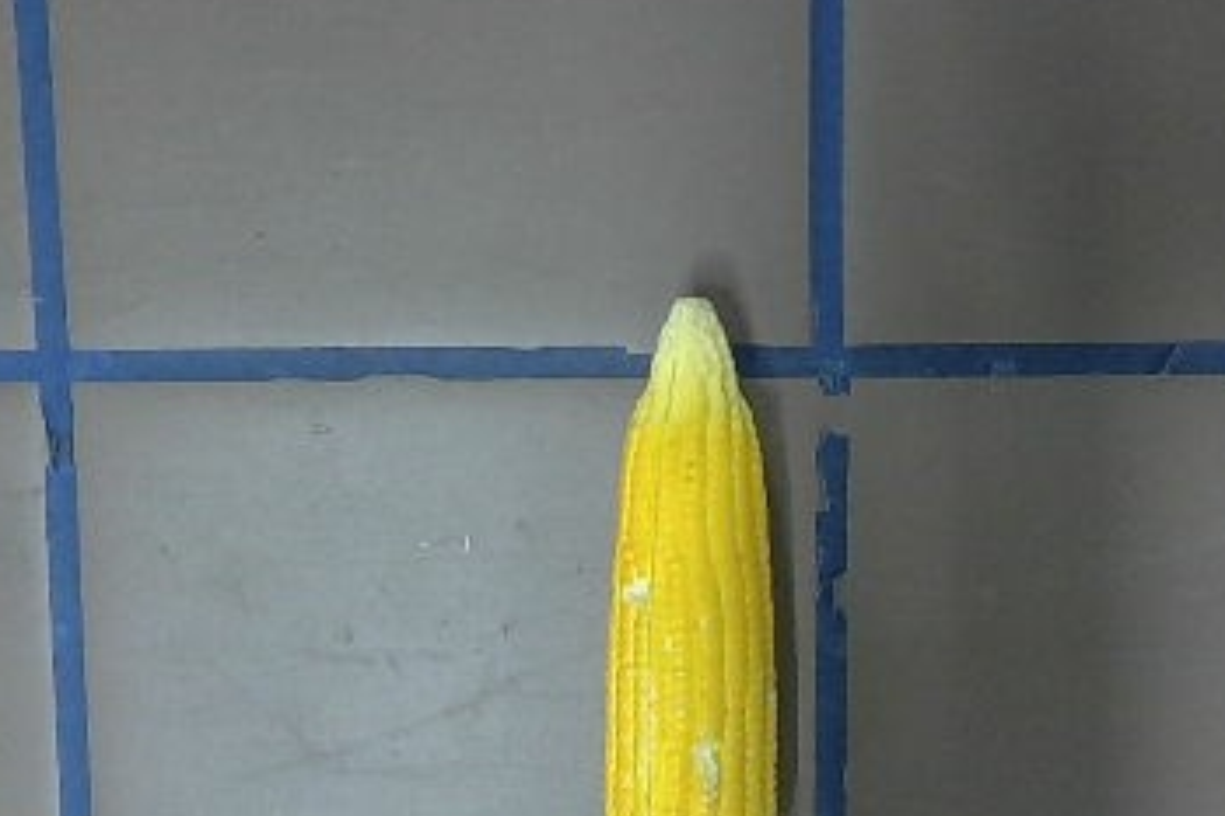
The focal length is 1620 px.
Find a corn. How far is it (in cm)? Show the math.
Position in the image: (687, 632)
Endpoints: (614, 612), (771, 612)
Apparent size = 771 − 614 = 157 px
Real size ≈ 4.5 cm
Distance from the camera = focal length × real size / apparent size = 1620 × 4.5 / 157 = 46.4 cm
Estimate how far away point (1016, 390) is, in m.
0.493
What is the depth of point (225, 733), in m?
0.509
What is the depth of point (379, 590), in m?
0.503
